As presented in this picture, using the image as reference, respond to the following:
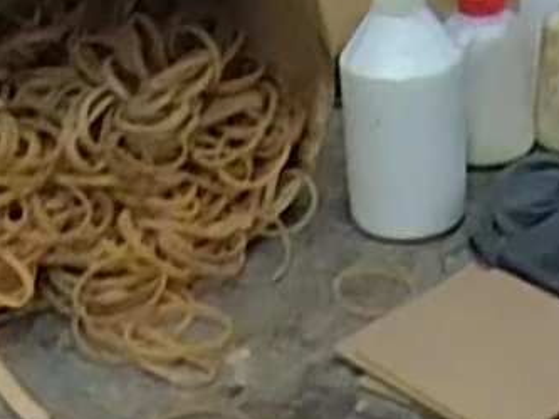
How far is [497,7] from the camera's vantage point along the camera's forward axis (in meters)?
0.777

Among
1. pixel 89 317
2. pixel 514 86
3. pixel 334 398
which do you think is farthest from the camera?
pixel 514 86

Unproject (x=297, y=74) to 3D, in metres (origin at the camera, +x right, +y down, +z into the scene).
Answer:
(0.011, -0.083, 0.760)

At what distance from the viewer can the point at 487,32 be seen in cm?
76.7

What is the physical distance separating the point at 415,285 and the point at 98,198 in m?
0.188

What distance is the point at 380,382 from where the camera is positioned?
0.628 meters

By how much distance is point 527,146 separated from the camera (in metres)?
0.808

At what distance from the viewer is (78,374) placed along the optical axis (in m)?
0.656

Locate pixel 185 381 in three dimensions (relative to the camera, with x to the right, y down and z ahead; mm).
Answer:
(-49, 90, 638)

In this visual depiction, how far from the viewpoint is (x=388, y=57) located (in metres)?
0.680

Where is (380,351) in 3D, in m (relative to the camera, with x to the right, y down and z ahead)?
(0.052, 0.074, 0.643)

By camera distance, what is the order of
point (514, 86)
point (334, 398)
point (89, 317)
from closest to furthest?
point (334, 398) → point (89, 317) → point (514, 86)

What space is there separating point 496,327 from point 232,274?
0.157 metres

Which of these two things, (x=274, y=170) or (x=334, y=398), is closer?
(x=334, y=398)

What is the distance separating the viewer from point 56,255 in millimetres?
688

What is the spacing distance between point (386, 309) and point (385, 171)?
111 mm

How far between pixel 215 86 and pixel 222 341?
168mm

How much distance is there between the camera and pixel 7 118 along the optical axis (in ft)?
2.237

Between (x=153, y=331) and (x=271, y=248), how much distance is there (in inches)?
3.87

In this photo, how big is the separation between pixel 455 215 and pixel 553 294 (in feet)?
0.406

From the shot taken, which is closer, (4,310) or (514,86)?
(4,310)

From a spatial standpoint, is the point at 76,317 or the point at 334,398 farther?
the point at 76,317

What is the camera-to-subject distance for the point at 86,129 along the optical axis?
0.704m
